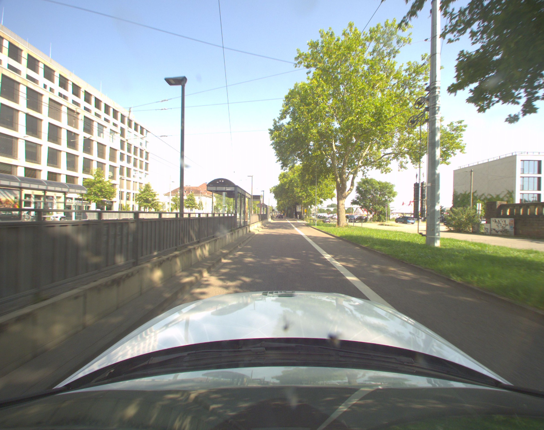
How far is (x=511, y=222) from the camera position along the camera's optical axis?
13.5 m

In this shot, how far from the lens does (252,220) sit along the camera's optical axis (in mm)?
18799

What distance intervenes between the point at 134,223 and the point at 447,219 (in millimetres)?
27446

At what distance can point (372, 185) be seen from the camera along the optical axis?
40.1 metres

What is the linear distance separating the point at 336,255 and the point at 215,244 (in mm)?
4436

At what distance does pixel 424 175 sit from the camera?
970 cm

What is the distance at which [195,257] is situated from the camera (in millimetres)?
5738

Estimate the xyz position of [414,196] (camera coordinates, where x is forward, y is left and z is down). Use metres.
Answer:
(9.61, -6.53, -0.80)

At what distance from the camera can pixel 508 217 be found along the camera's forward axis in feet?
44.4

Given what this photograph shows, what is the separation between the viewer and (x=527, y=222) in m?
12.9

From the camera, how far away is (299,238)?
1243cm

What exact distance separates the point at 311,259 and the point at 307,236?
6432 mm

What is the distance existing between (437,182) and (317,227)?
12170 mm

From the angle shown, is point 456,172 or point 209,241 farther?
point 456,172

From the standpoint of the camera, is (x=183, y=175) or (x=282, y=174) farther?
(x=282, y=174)

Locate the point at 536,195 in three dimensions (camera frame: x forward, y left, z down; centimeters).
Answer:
(4146, -5307, -370)

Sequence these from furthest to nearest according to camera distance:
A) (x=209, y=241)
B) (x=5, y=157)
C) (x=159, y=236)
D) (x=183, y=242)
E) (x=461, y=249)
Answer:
1. (x=5, y=157)
2. (x=461, y=249)
3. (x=209, y=241)
4. (x=183, y=242)
5. (x=159, y=236)

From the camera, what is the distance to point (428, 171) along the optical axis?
9074 mm

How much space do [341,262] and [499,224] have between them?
614 inches

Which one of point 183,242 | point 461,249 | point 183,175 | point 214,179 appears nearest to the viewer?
point 183,242

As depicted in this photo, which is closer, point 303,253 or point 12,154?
point 303,253

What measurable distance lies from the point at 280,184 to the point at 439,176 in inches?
2066

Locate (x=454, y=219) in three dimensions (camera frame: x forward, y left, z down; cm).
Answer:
(1748, -1532, 45)
